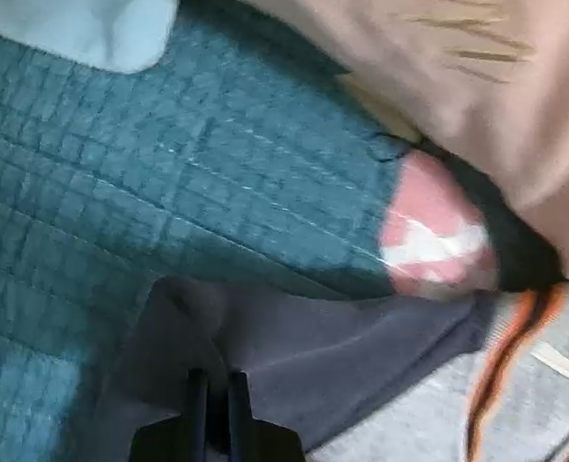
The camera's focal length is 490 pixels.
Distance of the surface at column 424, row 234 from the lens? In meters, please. About 0.18 meters
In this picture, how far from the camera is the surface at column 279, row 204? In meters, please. About 0.15 meters
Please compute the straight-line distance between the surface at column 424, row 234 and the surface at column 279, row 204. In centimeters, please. About 6 centimeters
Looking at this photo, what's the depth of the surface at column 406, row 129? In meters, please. About 0.18 meters
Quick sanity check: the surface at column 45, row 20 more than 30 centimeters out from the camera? No
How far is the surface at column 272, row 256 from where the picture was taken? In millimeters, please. About 151 millimeters
